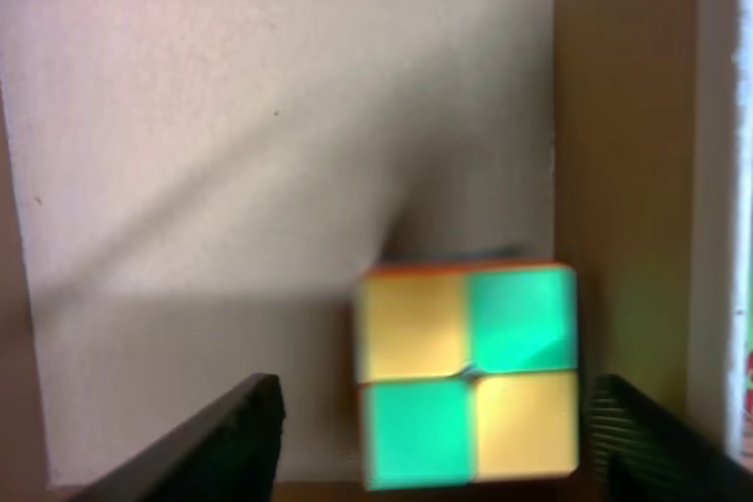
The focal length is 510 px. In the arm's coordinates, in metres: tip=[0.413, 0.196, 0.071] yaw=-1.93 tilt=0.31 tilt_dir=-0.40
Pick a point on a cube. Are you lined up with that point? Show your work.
Cube: pixel (465, 328)
Where the gripper would land: (426, 392)
Error right in the picture: about 0.007 m
Error up in the picture: about 0.012 m
Picture right, in the arm's axes = (cos(yaw), sin(yaw)) = (cos(-1.93), sin(-1.93)) = (-0.352, -0.936)
Picture up, in the arm's axes = (-sin(yaw), cos(yaw)) = (0.936, -0.352)
Move = error right * picture right + error up * picture up = 0.007 * (-0.352, -0.936) + 0.012 * (0.936, -0.352) = (0.009, -0.011) m
New position = tip + move = (0.413, 0.196) + (0.009, -0.011) = (0.422, 0.185) m
Distance to move = sqrt(0.009^2 + (-0.011)^2) = 0.014 m
Lined up (within 0.02 m)? 0.014 < 0.02, so yes
